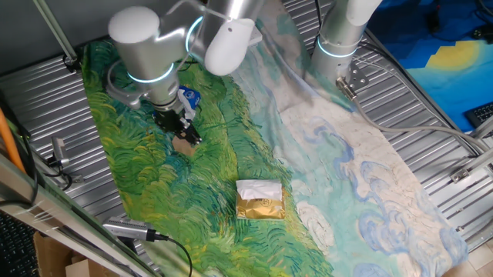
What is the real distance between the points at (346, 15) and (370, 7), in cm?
6.3
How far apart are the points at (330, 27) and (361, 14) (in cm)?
10.1
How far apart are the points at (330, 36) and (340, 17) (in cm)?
7.9
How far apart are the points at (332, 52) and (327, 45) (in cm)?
2.6
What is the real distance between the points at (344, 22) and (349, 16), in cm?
2.9
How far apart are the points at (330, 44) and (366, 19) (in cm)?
12.4
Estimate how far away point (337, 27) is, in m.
0.990
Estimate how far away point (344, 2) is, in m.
0.909
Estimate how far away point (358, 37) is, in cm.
102.5
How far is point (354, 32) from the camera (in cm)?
99.5
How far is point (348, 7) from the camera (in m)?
0.908
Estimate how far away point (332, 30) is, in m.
1.011
